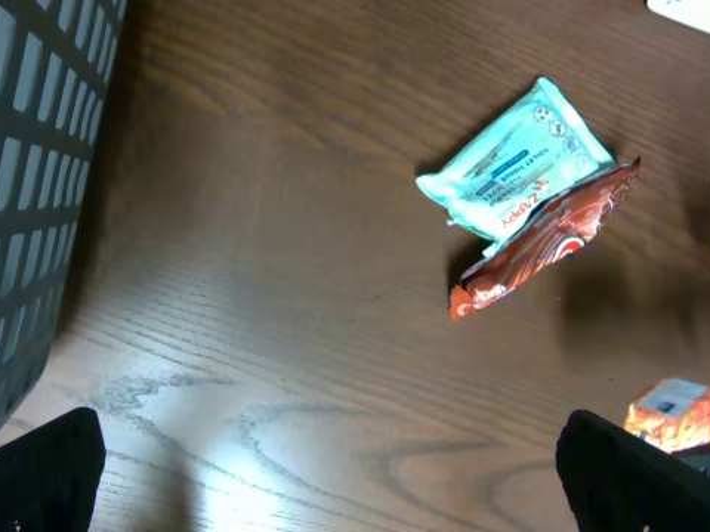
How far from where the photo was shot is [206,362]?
344 mm

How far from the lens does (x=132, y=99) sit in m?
0.312

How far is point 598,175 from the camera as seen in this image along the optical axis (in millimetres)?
357

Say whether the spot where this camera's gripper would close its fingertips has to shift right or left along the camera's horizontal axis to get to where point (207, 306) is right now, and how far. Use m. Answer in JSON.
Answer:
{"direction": "left", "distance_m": 0.100}

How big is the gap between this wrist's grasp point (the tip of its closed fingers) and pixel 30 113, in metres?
0.173

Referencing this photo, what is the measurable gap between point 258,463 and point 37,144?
0.269 metres

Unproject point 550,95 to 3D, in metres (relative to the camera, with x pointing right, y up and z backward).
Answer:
(0.144, 0.126, -0.361)

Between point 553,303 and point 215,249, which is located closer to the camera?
point 215,249

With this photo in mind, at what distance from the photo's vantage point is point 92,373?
32.7 centimetres

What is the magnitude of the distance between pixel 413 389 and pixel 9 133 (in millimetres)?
311

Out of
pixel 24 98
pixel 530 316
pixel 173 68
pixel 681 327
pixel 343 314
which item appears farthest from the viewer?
pixel 681 327

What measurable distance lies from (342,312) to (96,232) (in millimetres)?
182

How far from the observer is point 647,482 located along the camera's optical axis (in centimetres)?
7.2

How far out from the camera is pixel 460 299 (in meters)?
0.356

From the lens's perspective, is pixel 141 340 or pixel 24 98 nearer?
pixel 24 98

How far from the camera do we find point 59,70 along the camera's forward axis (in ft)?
0.651

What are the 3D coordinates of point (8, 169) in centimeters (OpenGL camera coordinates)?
(-13.0, 3.6, -17.1)

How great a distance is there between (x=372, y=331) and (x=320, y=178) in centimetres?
12.2

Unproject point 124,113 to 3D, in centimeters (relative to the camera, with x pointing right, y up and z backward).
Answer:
(-15.5, 10.3, -31.2)

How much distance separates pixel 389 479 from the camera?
1.267ft

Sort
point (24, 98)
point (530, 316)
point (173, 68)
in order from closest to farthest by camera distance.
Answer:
1. point (24, 98)
2. point (173, 68)
3. point (530, 316)

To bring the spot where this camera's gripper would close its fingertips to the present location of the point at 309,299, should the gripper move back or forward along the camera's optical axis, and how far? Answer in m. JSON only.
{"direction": "forward", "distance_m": 0.260}

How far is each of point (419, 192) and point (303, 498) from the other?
0.253 m

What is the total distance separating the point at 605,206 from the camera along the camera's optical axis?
34.5 centimetres

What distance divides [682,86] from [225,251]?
38.7cm

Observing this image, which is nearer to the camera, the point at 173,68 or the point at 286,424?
the point at 173,68

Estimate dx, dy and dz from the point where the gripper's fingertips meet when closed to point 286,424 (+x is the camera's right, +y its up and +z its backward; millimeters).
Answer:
(-46, -87, -267)
